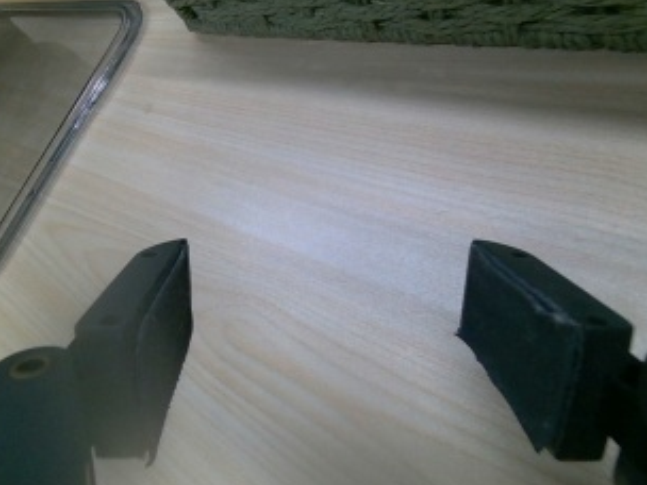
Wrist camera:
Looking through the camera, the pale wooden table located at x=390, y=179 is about 16 cm away.
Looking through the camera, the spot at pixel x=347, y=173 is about 17 cm away.
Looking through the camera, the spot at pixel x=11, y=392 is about 6 cm away.
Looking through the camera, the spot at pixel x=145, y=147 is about 22 cm away.
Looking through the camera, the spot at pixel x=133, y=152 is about 23 cm away.
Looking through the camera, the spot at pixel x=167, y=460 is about 15 cm away.
